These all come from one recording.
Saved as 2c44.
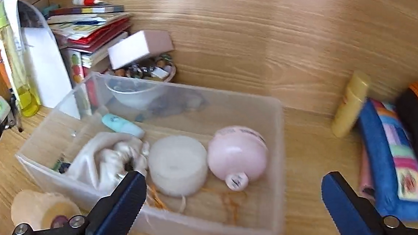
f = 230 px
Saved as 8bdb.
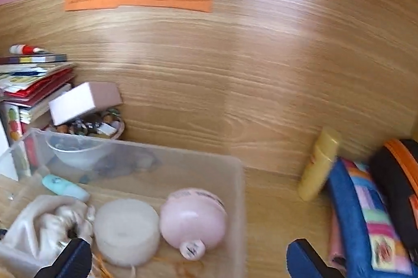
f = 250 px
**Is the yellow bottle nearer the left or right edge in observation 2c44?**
right

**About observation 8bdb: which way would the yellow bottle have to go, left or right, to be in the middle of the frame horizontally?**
left

